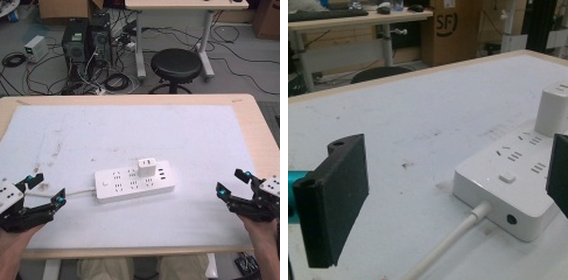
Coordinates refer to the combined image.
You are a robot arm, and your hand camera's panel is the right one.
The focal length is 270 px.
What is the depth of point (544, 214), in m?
0.209
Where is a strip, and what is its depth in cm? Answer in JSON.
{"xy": [537, 176], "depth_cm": 24.1}
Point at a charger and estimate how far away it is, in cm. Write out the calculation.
Position in the image: (558, 108)
Edge pixels: (548, 136), (564, 83)
Size in the image = √((564 − 548)² + (136 − 83)²) = 55 px
Physical size ≈ 6.0 cm
Distance from the camera = focal length × physical size ÷ size in the image = 270 × 6.0 ÷ 55 = 29.5 cm
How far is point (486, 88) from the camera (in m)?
0.491
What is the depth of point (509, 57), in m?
0.667
